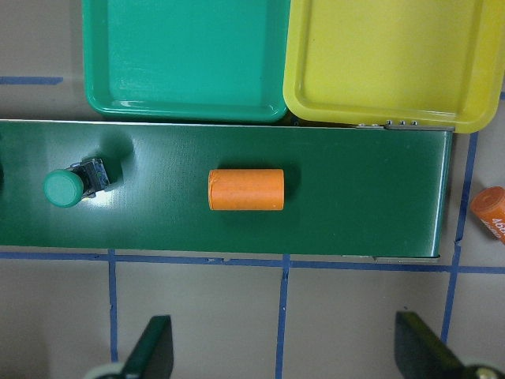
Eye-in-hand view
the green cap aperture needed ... 1.6 inches
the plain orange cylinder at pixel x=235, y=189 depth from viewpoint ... 15.1 inches
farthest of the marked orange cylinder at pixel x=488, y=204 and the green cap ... the marked orange cylinder
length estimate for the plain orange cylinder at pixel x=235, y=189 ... 3.1 inches
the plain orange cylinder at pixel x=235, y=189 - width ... 1.7 inches
